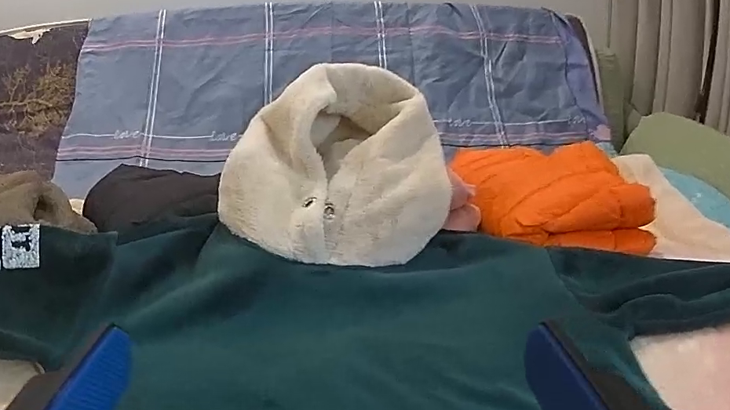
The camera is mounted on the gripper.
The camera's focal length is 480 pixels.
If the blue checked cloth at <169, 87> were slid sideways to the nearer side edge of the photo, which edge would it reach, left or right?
Left
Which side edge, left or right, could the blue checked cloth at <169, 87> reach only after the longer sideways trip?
Right
